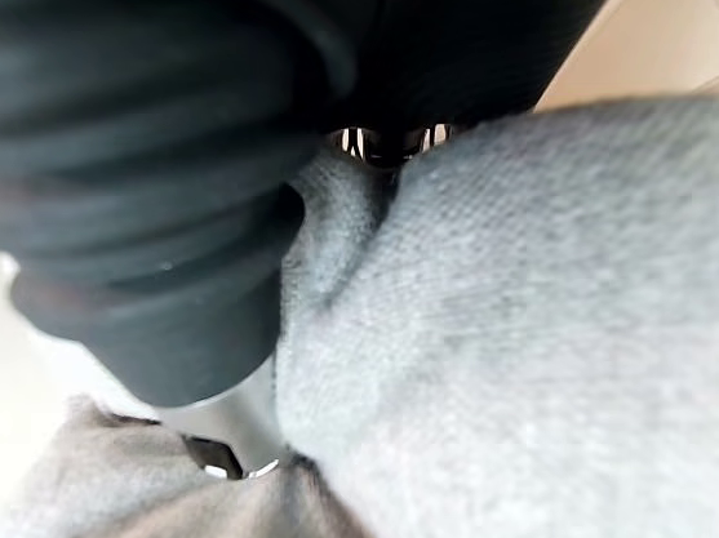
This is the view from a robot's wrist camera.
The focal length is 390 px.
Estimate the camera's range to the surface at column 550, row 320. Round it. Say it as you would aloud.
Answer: Two inches
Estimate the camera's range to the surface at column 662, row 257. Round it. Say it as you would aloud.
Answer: Two inches
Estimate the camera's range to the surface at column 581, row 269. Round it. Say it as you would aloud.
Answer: Two inches
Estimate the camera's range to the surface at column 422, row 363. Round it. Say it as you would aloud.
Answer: Three inches
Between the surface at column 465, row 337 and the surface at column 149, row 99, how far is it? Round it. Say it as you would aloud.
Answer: Two inches
